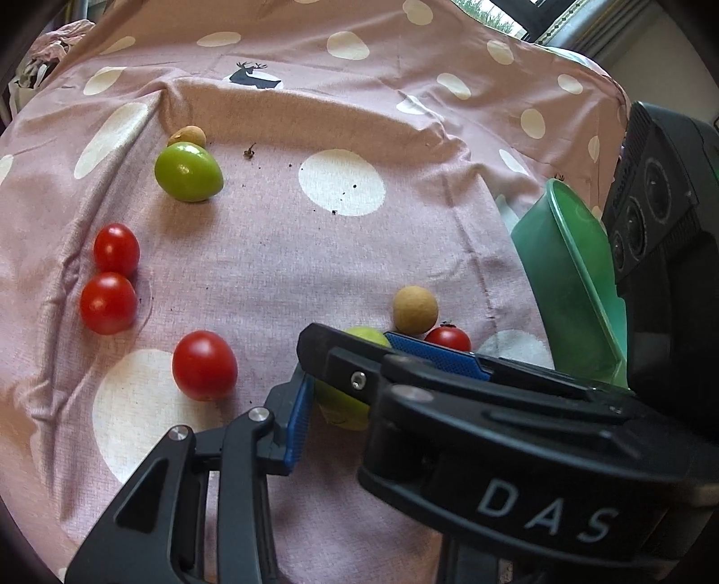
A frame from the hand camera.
Q1. Find which of the spot at (241, 388) and the small tan fruit at (188, 134) lies farther from the camera.
A1. small tan fruit at (188, 134)

Q2. The spot at (574, 198) vs the green plastic basin at (571, 274): is the first one farther from the camera? Reply YES or NO.
A2. YES

Q3. Report the depth value at the spot at (172, 145). Report lengths in centimeters.
A3. 11.4

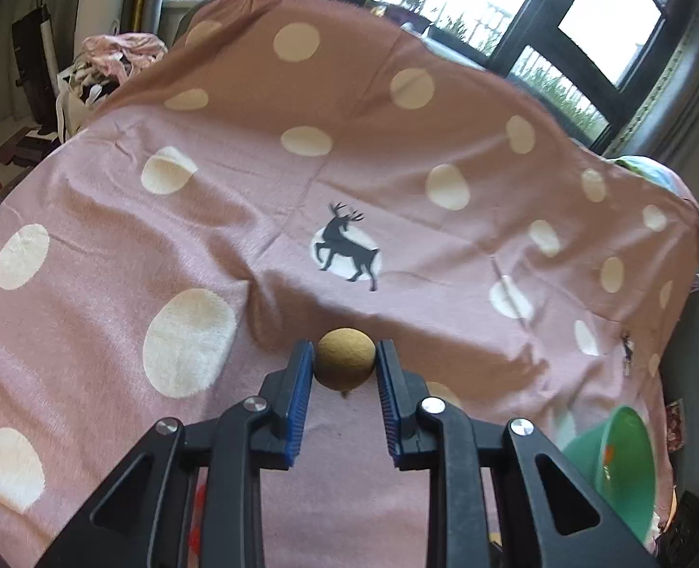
Q4. Find which of the pink spotted blanket at (104, 211) and the tan fruit at (344, 363) lies farther from the camera.
A4. pink spotted blanket

Q5. The spot at (251, 451) vs the spot at (558, 433): is the first one farther from the camera? Reply YES or NO.
A5. NO

Q6. Report the depth value at the spot at (556, 388). Report lengths in centimeters.
A6. 22.6

